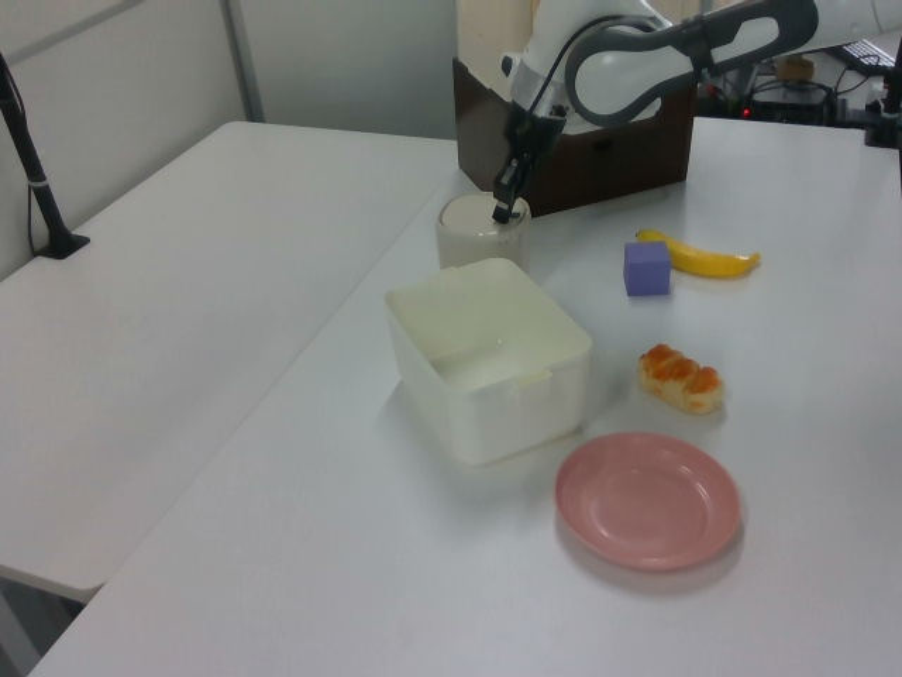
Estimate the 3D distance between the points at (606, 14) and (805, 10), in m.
0.230
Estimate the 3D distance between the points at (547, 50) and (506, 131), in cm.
12.6
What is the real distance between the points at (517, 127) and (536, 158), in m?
0.073
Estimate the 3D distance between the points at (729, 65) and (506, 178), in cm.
32.6
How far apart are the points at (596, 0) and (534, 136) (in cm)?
18.1
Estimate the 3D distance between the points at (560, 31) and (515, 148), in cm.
16.2
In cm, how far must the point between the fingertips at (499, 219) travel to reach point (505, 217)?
1.5
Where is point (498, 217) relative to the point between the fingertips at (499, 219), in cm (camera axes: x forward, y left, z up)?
-1.6, 0.3, 0.0
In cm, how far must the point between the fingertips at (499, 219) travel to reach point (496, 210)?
2.4
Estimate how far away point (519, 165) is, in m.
1.112
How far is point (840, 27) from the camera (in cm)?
85.2
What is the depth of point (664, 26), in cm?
98.8
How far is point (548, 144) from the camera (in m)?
1.100
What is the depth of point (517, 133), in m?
1.094
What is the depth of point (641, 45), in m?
0.896
